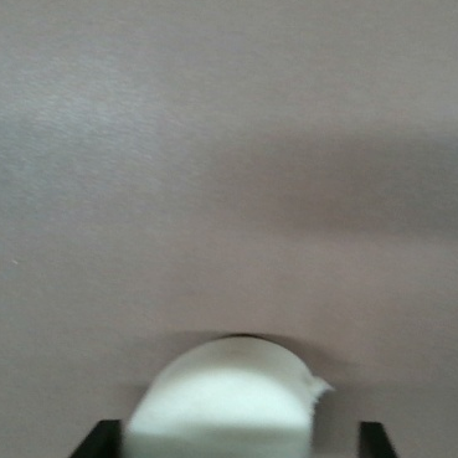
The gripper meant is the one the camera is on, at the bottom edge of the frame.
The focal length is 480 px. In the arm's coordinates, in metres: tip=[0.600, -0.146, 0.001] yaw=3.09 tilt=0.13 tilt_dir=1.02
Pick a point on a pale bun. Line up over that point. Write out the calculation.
Pale bun: pixel (222, 437)
Where the gripper would land: (239, 456)
Offset right in the image ≈ 0.000 m
Offset up in the image ≈ 0.026 m
Image right, in the arm's axes = (cos(yaw), sin(yaw)) = (cos(3.09), sin(3.09)) = (-0.999, 0.052)
Image up, in the arm's axes = (-sin(yaw), cos(yaw)) = (-0.052, -0.999)
Move = offset right × image right + offset up × image up = 0.000 × (-0.999, 0.052) + 0.026 × (-0.052, -0.999) = (-0.001, -0.026) m
Goal = tip + move = (0.600, -0.146) + (-0.001, -0.026) = (0.599, -0.172) m
Length of the move = √((-0.001)² + (-0.026)²) = 0.026 m
Lined up before moving (within 0.02 m)? 0.026 ≥ 0.02, so no
